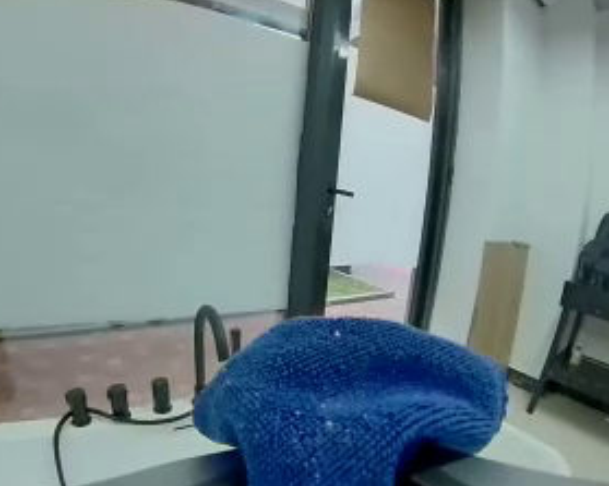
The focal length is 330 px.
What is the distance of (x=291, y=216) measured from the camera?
54.15 inches

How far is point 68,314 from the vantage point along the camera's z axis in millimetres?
981

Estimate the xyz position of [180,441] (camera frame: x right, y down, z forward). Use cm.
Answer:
(-31.0, 47.7, 69.2)

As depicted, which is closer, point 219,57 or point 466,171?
point 219,57

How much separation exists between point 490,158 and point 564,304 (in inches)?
34.06

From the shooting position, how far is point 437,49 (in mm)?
1643

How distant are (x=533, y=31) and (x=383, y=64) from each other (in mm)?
1157

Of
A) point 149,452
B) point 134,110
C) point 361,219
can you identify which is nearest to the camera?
point 149,452

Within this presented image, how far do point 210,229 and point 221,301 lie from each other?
0.946 ft

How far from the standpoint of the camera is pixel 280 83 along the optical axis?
126.0 cm

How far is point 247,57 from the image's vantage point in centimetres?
117.5

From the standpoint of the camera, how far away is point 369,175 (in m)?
1.527

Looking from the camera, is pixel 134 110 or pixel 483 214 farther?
pixel 483 214

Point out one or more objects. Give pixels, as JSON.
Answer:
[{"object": "blue cloth", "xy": [341, 447]}]

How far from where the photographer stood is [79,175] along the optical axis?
0.954m

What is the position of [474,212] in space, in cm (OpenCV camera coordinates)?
(89.9, -17.7, 163.6)

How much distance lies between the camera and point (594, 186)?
162.1 centimetres

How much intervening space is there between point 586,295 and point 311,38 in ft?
5.824
